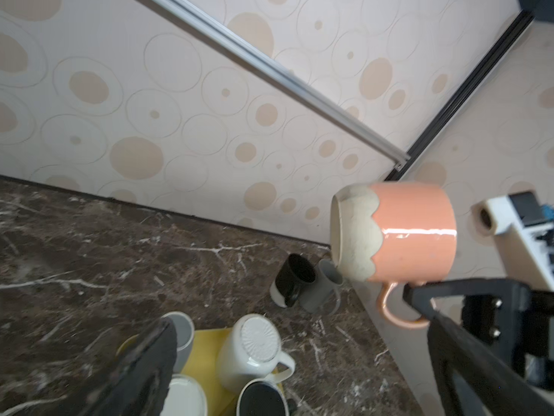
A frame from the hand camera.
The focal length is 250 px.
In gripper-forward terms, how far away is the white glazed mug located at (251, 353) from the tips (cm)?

About 19.0 cm

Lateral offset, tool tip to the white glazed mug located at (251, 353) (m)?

Left: 0.078 m

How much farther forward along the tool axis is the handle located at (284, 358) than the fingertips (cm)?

About 21.0 cm

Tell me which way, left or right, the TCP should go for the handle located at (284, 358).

Left

